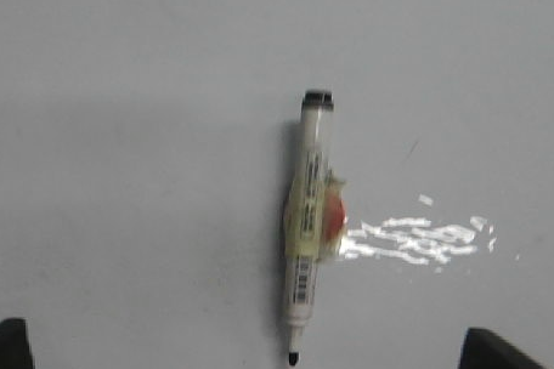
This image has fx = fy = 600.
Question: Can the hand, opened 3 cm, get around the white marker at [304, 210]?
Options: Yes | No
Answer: Yes

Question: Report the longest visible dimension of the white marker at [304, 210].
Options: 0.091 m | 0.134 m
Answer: 0.134 m

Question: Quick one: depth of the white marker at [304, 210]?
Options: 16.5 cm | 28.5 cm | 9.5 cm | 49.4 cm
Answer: 28.5 cm

